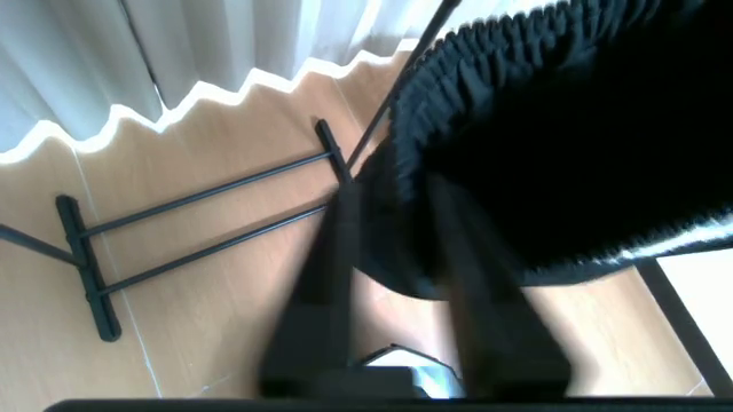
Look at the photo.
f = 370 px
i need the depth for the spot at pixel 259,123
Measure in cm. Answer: 126.8
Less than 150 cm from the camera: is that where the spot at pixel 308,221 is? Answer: yes
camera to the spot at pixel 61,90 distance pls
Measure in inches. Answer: 35.6
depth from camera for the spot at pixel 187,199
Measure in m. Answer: 1.107
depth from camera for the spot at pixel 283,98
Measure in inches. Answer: 52.1
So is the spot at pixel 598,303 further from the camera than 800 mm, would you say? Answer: yes
